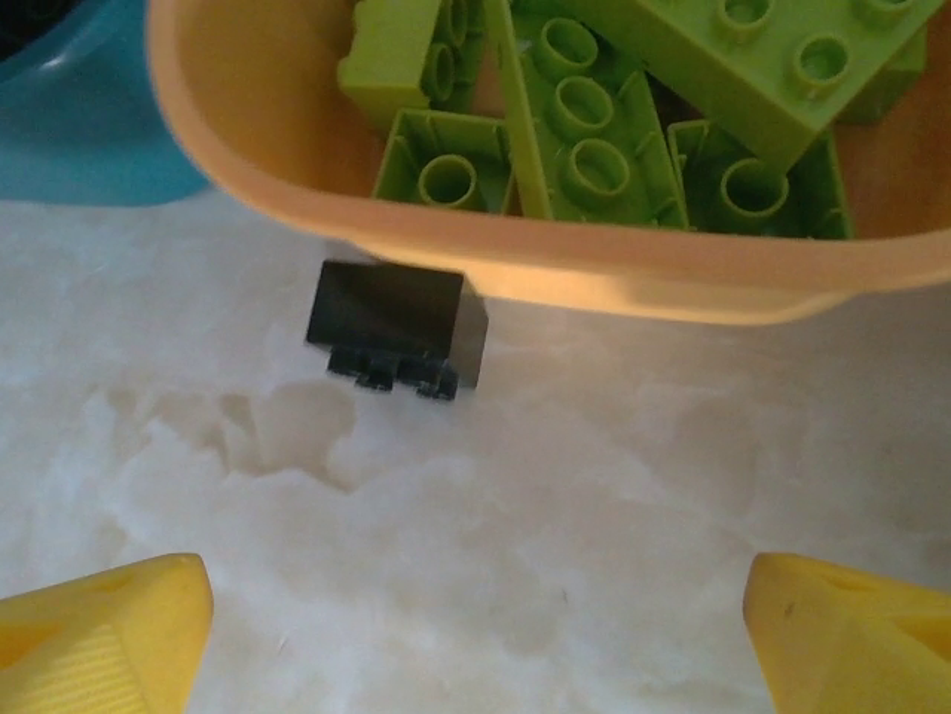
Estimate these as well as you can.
- Tell me how far the end effector's fingertips are from the black lego near (397,329). I need it in centimetres.
= 5.2
- Ignoring left-right and up-down, how far ahead of the fingers along the gripper's axis is the orange-yellow tub near (239,134)? I need it in centimetres.
= 5.0
- Up or down, and how much, to bring the fingers in line with the orange-yellow tub near (239,134) in the wrist camera picture? I need it in centimetres.
= up by 6.3
- I need to line up with the orange-yellow tub near (239,134). How far sideways? I need it in centimetres.
= left by 4.5
